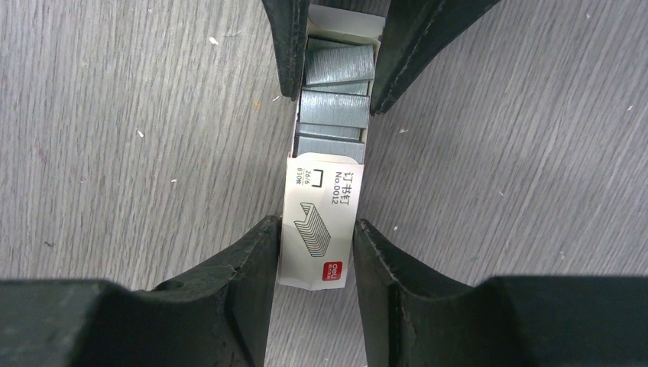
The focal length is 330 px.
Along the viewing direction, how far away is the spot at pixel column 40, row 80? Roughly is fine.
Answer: Its depth is about 13 cm.
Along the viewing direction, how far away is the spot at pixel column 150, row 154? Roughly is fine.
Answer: Its depth is about 14 cm.
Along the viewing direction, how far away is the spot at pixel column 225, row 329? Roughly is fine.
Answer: Its depth is about 7 cm.
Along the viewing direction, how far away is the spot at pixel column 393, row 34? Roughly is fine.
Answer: Its depth is about 10 cm.
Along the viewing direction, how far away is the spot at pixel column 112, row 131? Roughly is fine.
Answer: Its depth is about 14 cm.
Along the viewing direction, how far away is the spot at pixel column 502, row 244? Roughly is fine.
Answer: Its depth is about 16 cm.
